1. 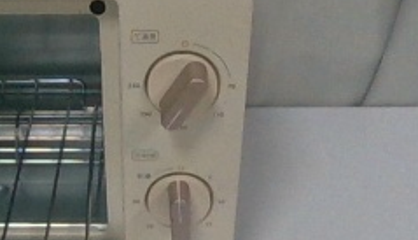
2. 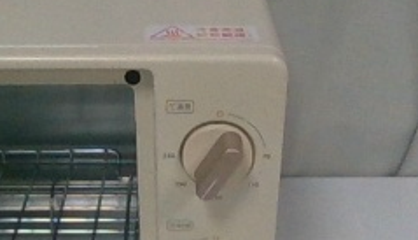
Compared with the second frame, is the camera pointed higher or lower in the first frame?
Lower
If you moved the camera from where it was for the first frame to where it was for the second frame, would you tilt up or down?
Up
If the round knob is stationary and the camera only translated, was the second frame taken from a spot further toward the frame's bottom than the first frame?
No
